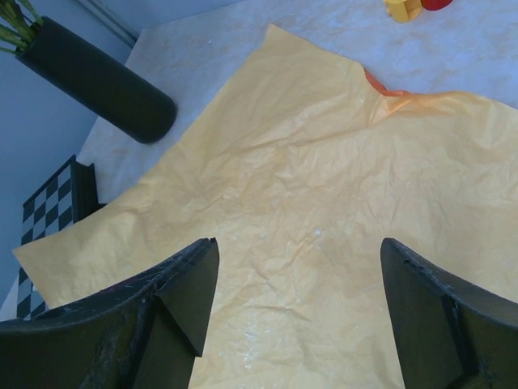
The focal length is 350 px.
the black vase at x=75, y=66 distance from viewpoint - 483 millimeters
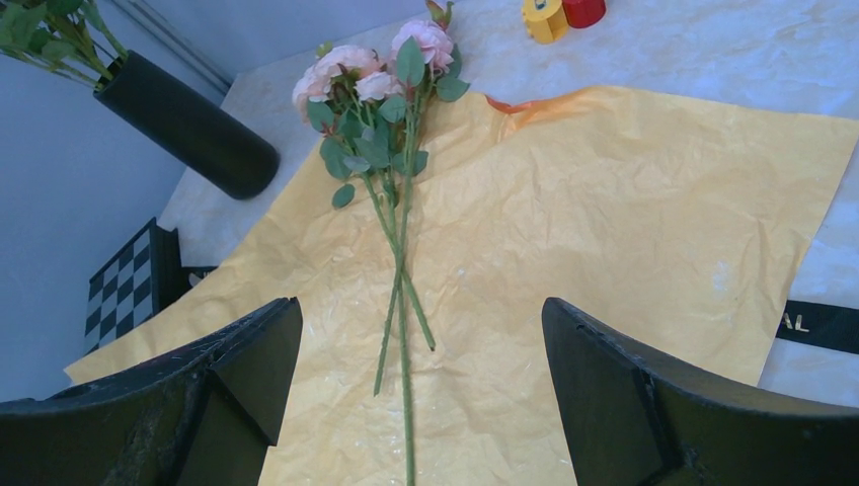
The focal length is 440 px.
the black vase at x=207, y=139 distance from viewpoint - 553 millimeters
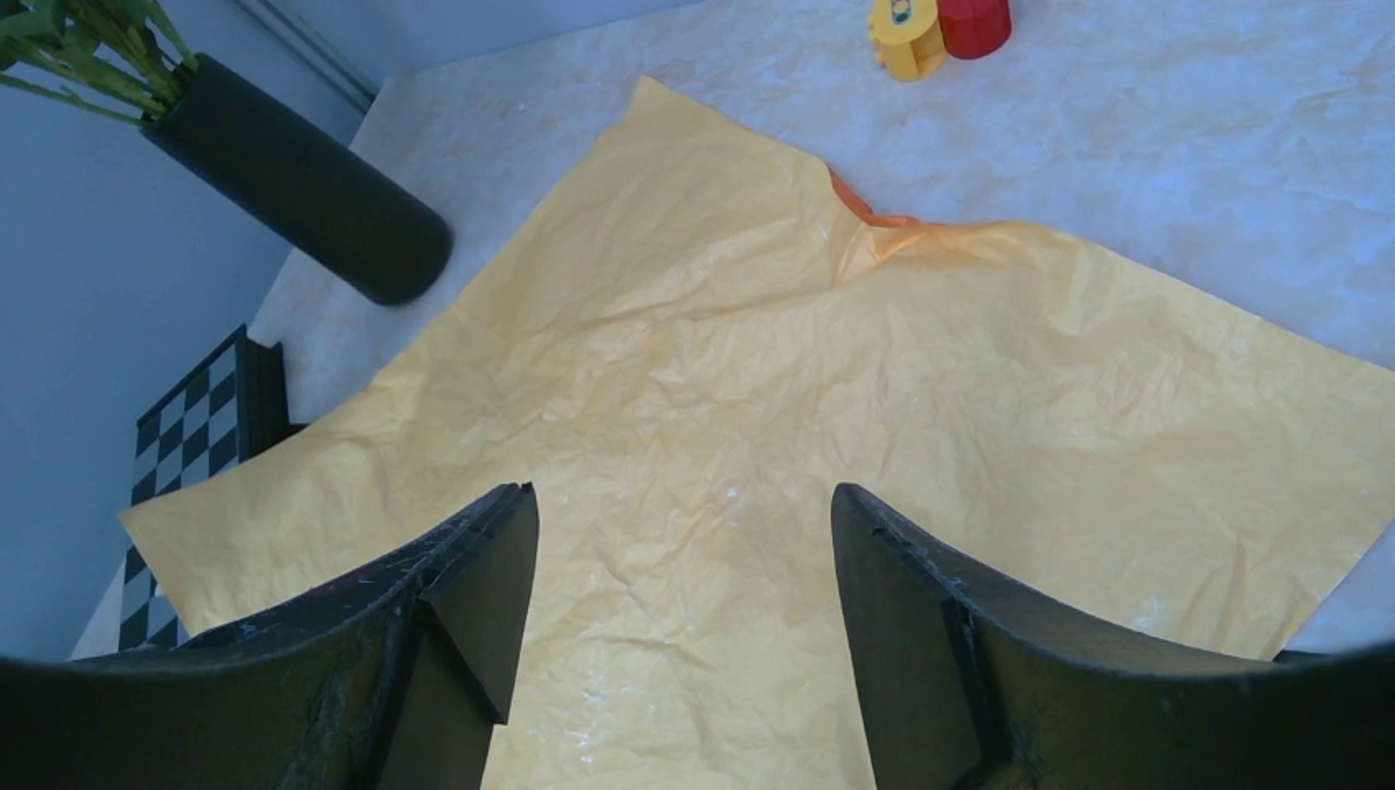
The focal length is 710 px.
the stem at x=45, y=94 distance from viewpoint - 444 millimeters
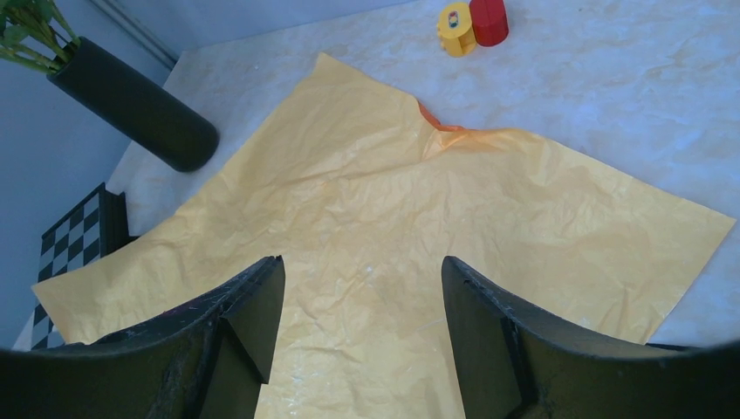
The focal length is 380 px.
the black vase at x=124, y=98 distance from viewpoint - 500 millimeters
